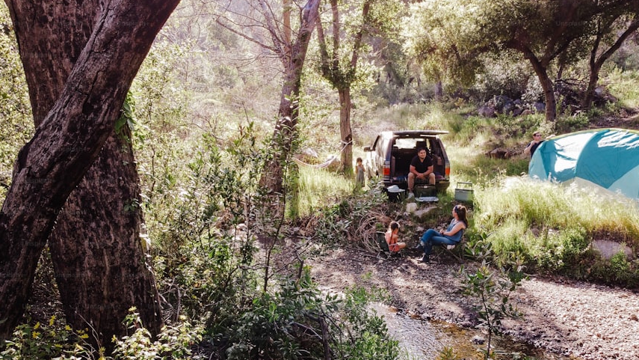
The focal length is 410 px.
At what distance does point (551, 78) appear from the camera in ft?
65.6

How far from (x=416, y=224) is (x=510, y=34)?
854cm

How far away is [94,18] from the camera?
103 inches

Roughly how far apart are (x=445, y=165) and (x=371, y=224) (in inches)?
85.5

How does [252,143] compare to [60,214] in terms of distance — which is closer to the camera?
[60,214]

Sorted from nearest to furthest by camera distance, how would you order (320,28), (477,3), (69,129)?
(69,129)
(320,28)
(477,3)

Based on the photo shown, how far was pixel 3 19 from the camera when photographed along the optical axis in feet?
15.7

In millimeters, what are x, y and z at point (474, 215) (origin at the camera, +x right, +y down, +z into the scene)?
(2974, 676, 7872)

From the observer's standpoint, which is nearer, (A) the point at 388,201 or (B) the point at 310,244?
(B) the point at 310,244

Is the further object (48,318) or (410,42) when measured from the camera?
(410,42)

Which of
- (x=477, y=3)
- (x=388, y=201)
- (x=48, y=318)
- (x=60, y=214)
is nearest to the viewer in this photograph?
(x=60, y=214)

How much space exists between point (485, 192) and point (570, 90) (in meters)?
13.2

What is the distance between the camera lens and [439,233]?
291 inches

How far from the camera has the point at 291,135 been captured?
3.12 m

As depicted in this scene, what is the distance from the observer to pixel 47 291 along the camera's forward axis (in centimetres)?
332

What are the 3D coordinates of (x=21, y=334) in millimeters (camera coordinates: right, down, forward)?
(-1583, 818, 2161)

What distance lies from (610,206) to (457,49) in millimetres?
8624

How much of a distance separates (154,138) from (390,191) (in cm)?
531

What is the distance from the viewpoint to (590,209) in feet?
23.3

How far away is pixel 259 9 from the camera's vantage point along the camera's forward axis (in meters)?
10.1

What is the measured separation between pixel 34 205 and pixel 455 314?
507 cm

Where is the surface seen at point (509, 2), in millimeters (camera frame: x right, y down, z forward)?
(5827, -5429, 12802)

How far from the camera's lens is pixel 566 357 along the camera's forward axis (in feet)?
14.9
